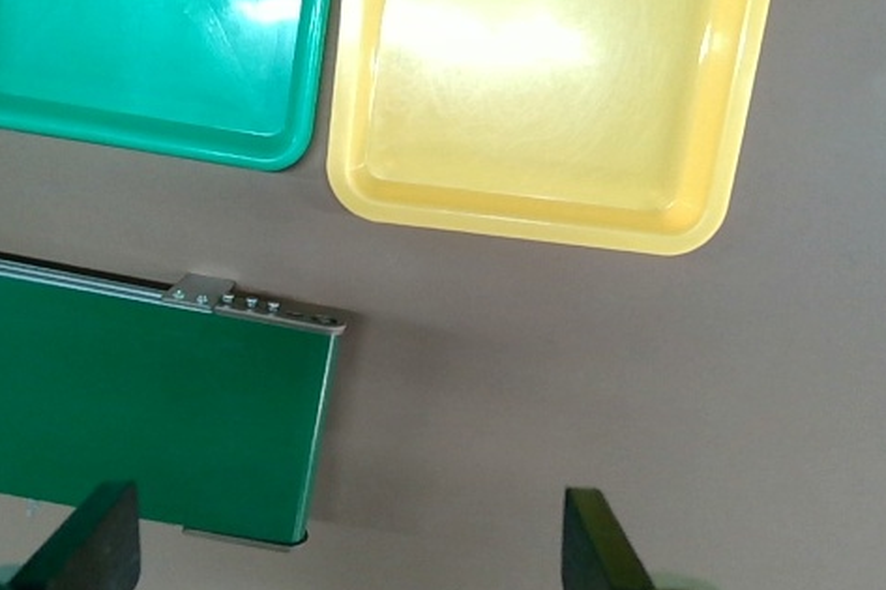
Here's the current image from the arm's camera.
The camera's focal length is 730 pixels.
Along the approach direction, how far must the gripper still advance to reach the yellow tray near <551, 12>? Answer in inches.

That'd be 13.1 inches.

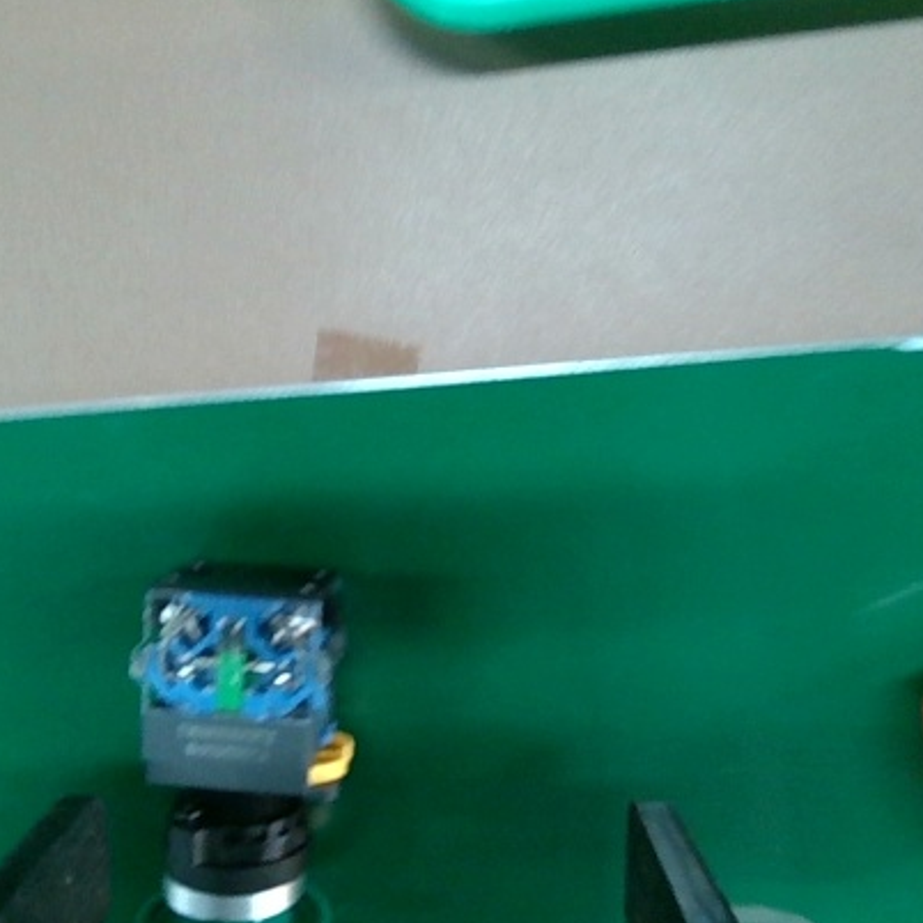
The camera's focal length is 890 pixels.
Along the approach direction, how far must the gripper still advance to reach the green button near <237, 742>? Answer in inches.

That'd be 0.4 inches.

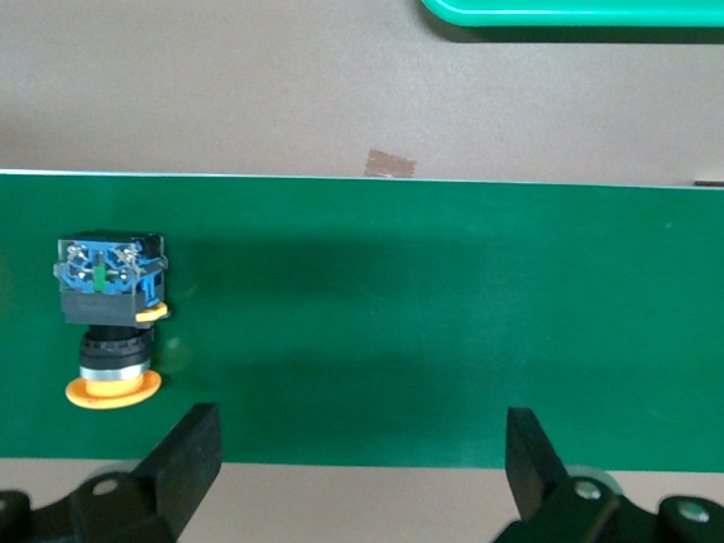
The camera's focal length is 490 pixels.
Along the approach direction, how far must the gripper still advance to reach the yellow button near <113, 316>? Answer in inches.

That'd be 2.4 inches.

